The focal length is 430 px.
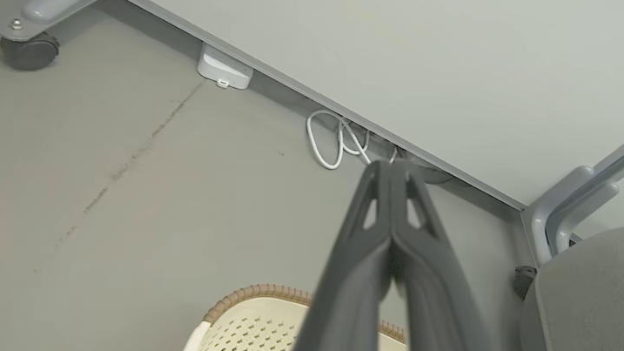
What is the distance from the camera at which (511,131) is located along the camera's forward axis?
0.768 meters

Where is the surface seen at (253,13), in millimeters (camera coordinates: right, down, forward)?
(-96, -272, 728)

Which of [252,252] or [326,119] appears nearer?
[252,252]

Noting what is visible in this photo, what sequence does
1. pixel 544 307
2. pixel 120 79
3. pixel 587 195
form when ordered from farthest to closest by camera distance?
pixel 587 195 > pixel 120 79 > pixel 544 307

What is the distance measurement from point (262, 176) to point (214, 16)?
284mm

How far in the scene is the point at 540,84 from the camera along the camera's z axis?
0.687m

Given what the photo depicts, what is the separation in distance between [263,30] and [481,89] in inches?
15.70

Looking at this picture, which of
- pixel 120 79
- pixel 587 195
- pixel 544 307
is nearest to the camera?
pixel 544 307

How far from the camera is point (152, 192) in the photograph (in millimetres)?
634

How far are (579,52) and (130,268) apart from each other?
2.390 feet

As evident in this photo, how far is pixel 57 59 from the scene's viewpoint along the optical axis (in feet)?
2.322

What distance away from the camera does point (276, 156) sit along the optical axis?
30.42 inches

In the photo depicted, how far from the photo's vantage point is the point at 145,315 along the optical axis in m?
0.536

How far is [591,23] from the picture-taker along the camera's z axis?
594 millimetres

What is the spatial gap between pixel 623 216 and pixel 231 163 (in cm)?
84.0

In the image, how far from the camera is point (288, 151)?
2.606ft

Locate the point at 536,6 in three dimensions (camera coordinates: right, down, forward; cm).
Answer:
(35.1, -26.7, 60.1)

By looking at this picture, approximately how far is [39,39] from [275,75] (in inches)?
13.47

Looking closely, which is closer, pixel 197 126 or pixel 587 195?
pixel 197 126

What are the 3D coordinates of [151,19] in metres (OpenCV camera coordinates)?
(-0.299, -0.297, 0.858)

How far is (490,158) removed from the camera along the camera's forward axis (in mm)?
823

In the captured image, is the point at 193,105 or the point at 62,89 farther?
the point at 193,105

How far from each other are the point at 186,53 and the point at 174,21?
0.254ft
